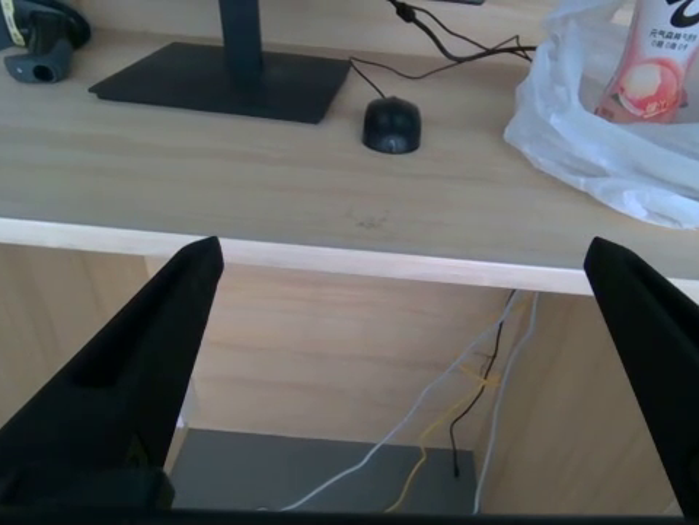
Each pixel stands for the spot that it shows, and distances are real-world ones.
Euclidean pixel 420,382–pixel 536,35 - 72.0 centimetres.
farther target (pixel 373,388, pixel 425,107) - Pixel 373,388.
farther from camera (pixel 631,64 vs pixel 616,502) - Pixel 616,502.
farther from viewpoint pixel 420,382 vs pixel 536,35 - Pixel 420,382.
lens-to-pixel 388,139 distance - 40.3 centimetres.
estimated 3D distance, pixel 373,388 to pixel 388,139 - 79.3 centimetres.
